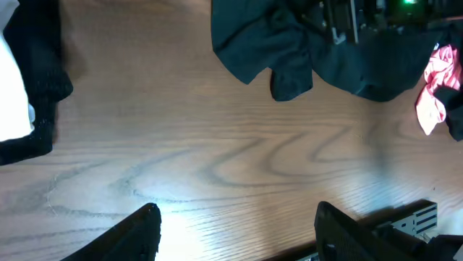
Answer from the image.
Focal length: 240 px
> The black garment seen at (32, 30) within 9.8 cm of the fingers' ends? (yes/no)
No
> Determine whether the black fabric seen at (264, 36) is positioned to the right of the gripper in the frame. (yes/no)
Yes
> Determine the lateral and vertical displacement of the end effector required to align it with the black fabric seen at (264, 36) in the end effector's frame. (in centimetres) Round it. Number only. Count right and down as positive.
5, -4
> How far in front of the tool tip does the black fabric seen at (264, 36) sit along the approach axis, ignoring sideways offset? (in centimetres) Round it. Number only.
30
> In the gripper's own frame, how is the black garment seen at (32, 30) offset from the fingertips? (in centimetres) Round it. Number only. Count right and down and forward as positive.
-17, -6, 14
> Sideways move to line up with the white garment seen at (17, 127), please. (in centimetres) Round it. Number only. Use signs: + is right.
-17
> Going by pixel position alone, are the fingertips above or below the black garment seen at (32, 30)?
Below
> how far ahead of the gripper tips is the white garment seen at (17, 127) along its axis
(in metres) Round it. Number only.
0.10
